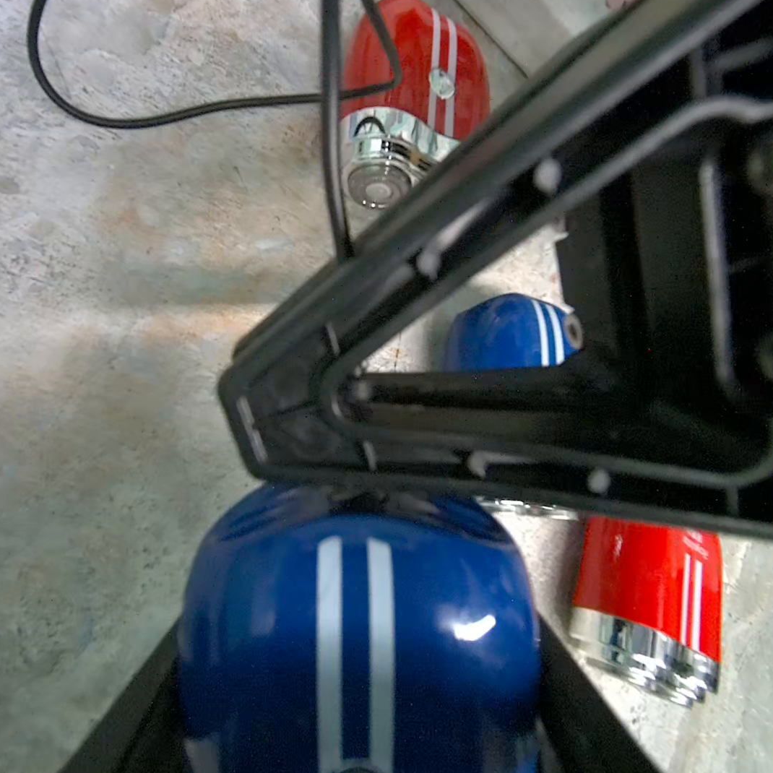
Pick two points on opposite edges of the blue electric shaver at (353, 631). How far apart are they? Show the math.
True size ≈ 5.0 cm
Edge pixels: (177, 631), (540, 631)
Size in pixels = 540 - 177 = 363 px
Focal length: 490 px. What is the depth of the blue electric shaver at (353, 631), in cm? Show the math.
Depth = focal length × true size / size in pixels = 490 × 5.0 / 363 = 6.7 cm
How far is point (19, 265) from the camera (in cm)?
12.4
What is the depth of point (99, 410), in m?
0.126
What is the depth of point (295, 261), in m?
0.157
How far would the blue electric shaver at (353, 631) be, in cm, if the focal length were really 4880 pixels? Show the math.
Depth = focal length × true size / size in pixels = 4880 × 5.0 / 363 = 67.2 cm
